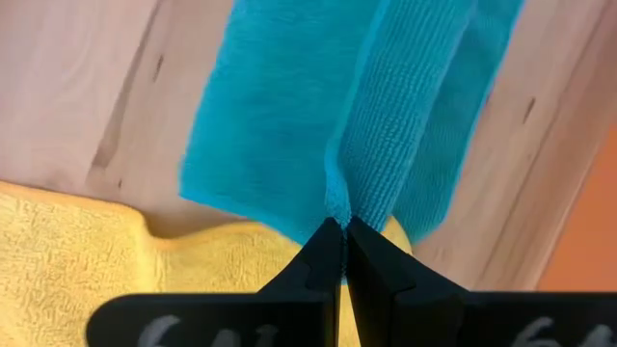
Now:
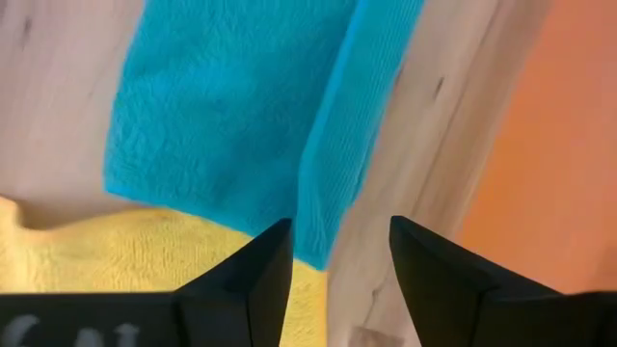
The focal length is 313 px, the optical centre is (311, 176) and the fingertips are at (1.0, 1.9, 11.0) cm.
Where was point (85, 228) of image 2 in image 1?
[197, 238]
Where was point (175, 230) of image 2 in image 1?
[268, 244]
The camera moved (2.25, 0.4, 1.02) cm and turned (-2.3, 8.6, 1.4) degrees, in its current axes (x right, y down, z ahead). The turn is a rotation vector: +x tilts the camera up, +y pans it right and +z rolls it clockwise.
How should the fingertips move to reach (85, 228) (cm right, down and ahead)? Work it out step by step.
Same point in image 1: (197, 238)
Lens distortion: small
Corrected for the turn = (197, 238) rotated by (2.3, -8.6, -1.4) degrees = (143, 232)
Parallax in x = 143 - 85 = 58 px
Pixels from centre = 143 - 311 = -168 px
Depth = (focal length * move right - pixels from centre * move ahead) / parallax = (313 * 2.25 - (-168) * 1.02) / 58 = (704.25 - (-171.36)) / 58 = 875.61 / 58 = 15.1 cm
Right of the camera ~ -11.1 cm
Down from the camera ~ 2.5 cm
Offset = (right, down, depth) - fingertips = (-11.1, 2.5, 15.1) - (1.0, 1.9, 11.0) = (-12.1, 0.6, 4.1) cm
Would the fingertips close on that exact spot? no
